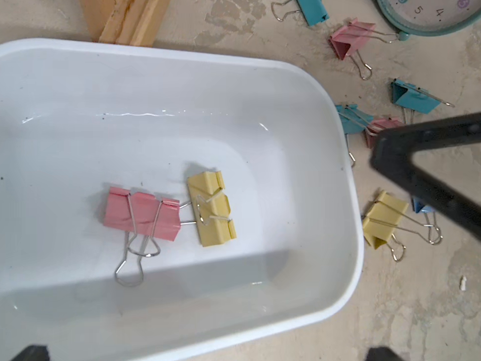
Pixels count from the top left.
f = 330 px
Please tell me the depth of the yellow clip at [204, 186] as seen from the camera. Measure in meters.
roughly 0.243 m
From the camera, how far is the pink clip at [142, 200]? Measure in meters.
roughly 0.228 m
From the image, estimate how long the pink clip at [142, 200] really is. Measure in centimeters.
roughly 5.0 cm
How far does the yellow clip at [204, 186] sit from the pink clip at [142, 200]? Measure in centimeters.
roughly 4.6 cm
